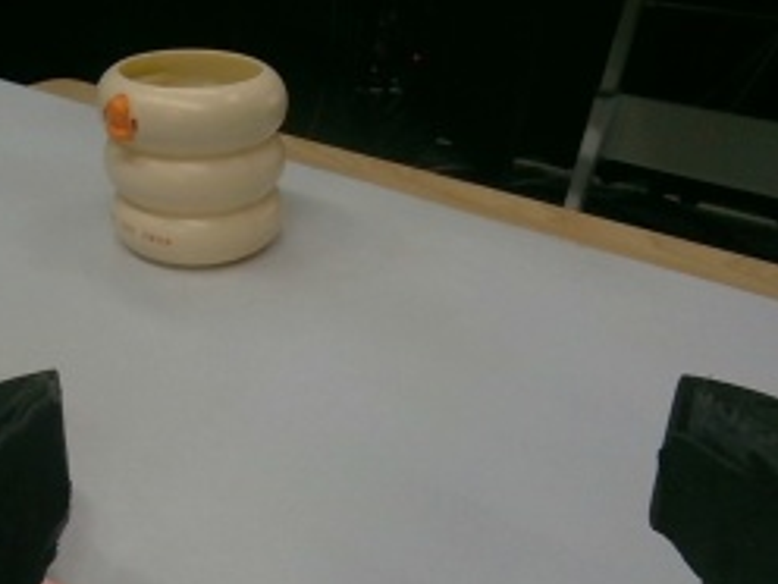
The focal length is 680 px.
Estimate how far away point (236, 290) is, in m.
0.37
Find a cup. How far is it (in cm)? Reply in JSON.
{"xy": [192, 102], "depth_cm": 33.3}
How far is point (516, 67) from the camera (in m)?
1.67
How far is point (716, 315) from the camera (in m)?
0.37
